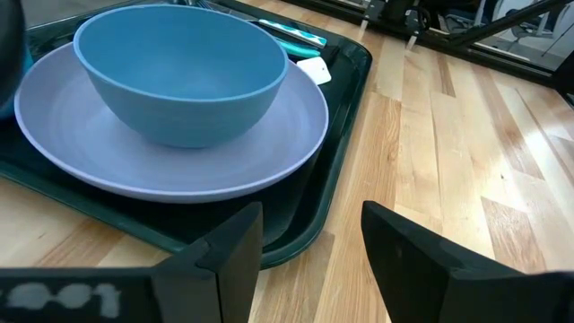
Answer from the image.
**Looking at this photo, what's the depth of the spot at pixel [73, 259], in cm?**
17.0 cm

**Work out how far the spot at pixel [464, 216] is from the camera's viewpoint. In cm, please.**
26.6 cm

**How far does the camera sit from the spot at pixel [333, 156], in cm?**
26.2 cm

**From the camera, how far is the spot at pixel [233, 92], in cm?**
29.1 cm

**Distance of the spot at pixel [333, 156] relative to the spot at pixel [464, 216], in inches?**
5.3 in

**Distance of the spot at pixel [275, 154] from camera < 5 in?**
no

